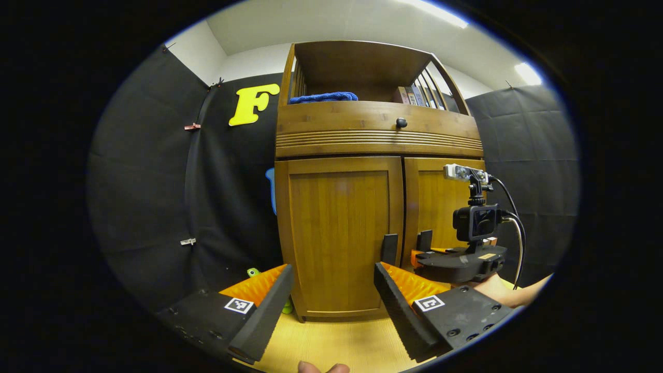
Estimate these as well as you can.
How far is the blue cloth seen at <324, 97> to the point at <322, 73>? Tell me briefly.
Straight line: 45.0cm.

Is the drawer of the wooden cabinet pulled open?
No, the drawer is shut.

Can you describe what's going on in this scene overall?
A wooden cabinet with a drawer, two doors and an open top shelf stands on a light-coloured surface, surrounded by black sheeting. Black and orange gripper jaws reach in from the bottom, and another device with a camera mounted on it is at the right. A bright yellow letter F hangs on the black backdrop to the left.

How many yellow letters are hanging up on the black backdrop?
Just one.

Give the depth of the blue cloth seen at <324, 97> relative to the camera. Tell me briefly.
The blue cloth seen at <324, 97> sits about 40.1cm away.

